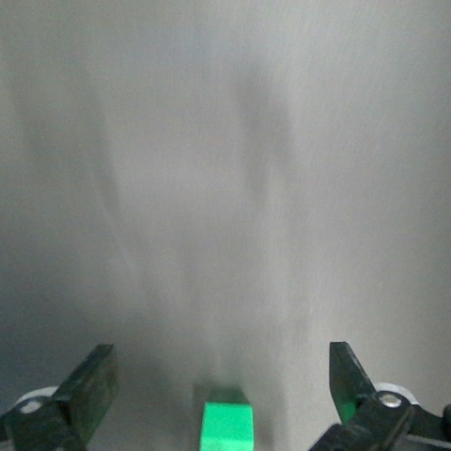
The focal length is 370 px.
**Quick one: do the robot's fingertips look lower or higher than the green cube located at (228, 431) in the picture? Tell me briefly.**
The robot's fingertips are higher in the picture.

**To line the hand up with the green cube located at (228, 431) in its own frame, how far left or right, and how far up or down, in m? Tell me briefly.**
Shift 0.003m to the left and 0.086m down.

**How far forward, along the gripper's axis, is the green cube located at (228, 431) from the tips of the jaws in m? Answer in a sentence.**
Along where the gripper points, the separation between its tips and the green cube located at (228, 431) is 0.080m.

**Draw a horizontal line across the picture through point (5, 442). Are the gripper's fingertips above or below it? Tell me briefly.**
The gripper's fingertips appear above point (5, 442) in the picture.

